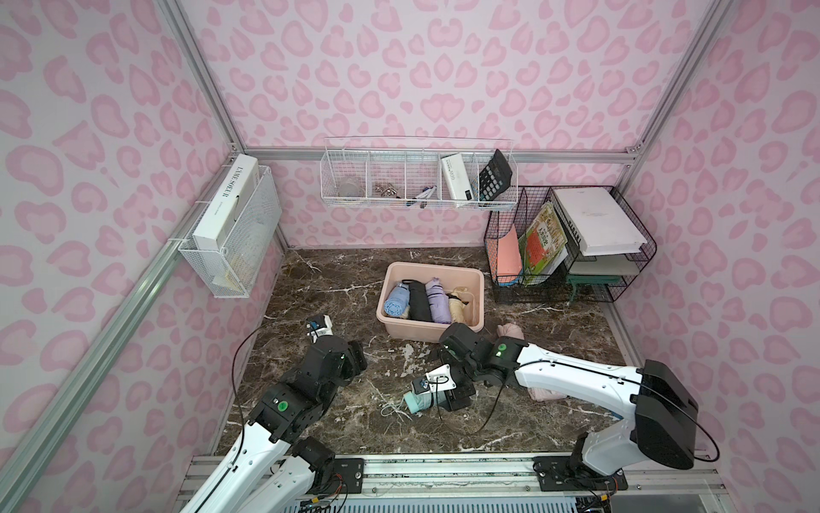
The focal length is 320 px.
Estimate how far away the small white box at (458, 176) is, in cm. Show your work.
Edges: (451, 153), (466, 200)
True size ≈ 14.0 cm
Apparent size = √((466 - 451)² + (200 - 153)²) = 49 px
Distance = focal length · true size / apparent size = 320 · 14.0 / 49 = 91.4 cm
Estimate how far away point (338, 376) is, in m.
0.563
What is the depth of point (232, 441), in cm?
80.6
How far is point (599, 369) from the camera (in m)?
0.486
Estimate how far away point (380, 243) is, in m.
1.263
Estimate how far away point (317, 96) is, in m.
0.865
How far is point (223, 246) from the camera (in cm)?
69.6
